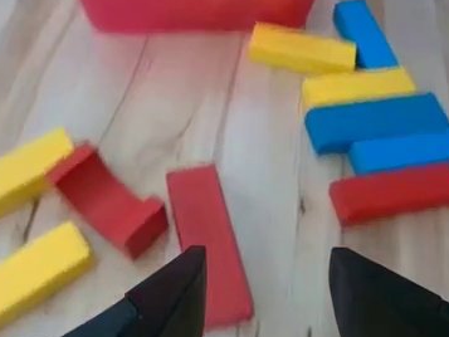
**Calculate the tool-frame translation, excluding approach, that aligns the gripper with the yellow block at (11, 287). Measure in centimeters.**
Left: 11.6 cm / down: 5.5 cm

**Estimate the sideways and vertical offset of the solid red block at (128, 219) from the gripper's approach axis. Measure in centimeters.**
Left: 6.0 cm / down: 2.7 cm

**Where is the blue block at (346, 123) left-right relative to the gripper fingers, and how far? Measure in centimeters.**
Right: 6.4 cm

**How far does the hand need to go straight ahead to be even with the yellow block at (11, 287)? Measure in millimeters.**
72 mm

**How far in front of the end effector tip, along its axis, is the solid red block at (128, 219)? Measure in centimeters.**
9.0 cm

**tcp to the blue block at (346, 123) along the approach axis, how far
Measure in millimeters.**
162 mm

